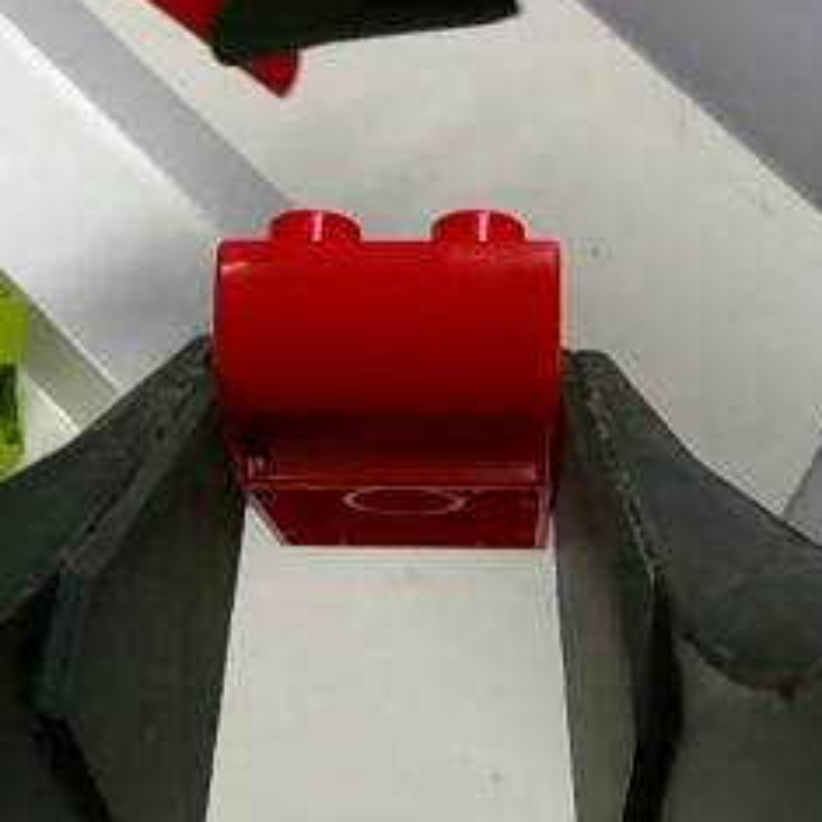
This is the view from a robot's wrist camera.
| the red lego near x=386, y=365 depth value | 4.8 in. |
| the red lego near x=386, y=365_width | 1.2 in. |
